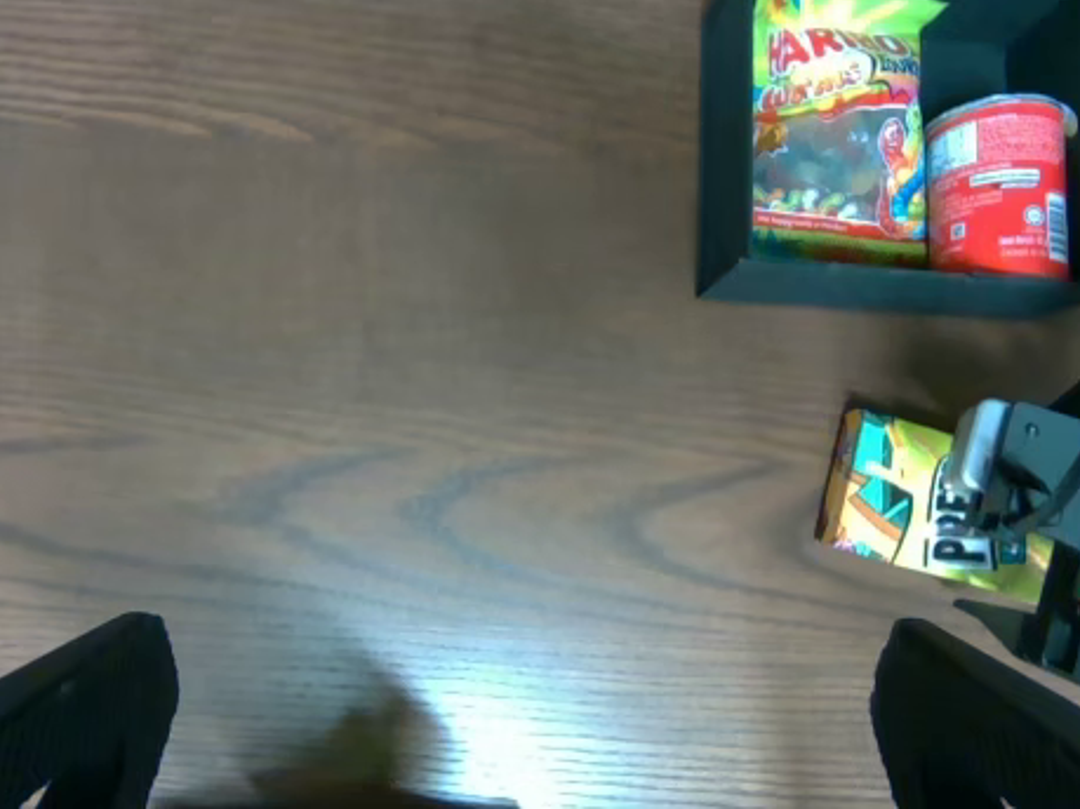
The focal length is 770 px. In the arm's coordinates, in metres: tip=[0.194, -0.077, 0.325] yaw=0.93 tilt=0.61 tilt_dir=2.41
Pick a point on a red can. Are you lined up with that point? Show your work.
Red can: pixel (996, 139)
Where the gripper would land, going straight down: (476, 536)
Offset right in the picture ~ 0.268 m
Offset up in the picture ~ 0.212 m
Picture right, in the arm's axes = (cos(yaw), sin(yaw)) = (cos(0.93), sin(0.93)) = (0.598, 0.802)
Picture up, in the arm's axes = (-sin(yaw), cos(yaw)) = (-0.802, 0.598)
Move = offset right * picture right + offset up * picture up = 0.268 * (0.598, 0.802) + 0.212 * (-0.802, 0.598) = (-0.010, 0.342) m
New position = tip + move = (0.194, -0.077) + (-0.010, 0.342) = (0.184, 0.265) m
Distance to move = sqrt((-0.010)**2 + 0.342**2) = 0.342 m
Lined up (within 0.02 m)? 0.342 >= 0.02, so no
